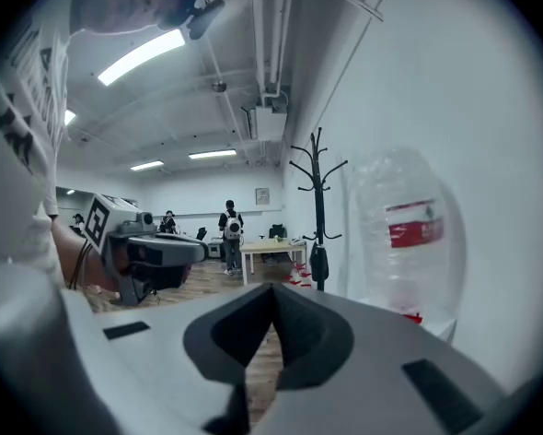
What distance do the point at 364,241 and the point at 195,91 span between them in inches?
118.14

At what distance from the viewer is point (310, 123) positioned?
1488 millimetres

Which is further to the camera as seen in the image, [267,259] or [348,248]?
[267,259]

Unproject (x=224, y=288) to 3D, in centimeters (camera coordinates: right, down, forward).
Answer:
(-84.4, 128.6, 226.9)

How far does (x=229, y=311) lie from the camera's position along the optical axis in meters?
0.065

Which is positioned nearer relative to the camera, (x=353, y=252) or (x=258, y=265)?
(x=353, y=252)

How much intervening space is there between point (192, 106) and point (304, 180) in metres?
2.605

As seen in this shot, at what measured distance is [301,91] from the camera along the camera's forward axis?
5.339ft

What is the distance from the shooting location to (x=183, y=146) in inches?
124.22

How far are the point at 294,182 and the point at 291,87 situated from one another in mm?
1745

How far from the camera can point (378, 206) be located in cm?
32.5

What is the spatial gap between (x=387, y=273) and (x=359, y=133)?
79.3cm

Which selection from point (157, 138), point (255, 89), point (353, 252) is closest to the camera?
point (353, 252)

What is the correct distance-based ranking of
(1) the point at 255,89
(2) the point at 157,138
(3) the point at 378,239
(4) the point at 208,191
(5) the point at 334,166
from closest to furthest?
(3) the point at 378,239, (5) the point at 334,166, (1) the point at 255,89, (2) the point at 157,138, (4) the point at 208,191

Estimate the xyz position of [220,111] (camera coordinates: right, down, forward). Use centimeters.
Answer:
(-104.8, -218.8, 232.5)

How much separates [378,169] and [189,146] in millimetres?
4207

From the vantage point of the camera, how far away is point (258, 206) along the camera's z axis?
175.26 inches

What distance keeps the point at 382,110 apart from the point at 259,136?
262.7 centimetres

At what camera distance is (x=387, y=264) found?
304 mm

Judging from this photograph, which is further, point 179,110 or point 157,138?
point 157,138

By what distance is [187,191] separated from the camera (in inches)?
166.67

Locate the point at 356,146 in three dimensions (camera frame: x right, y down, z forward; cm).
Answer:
(53.8, -43.9, 73.7)

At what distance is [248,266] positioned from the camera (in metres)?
3.362
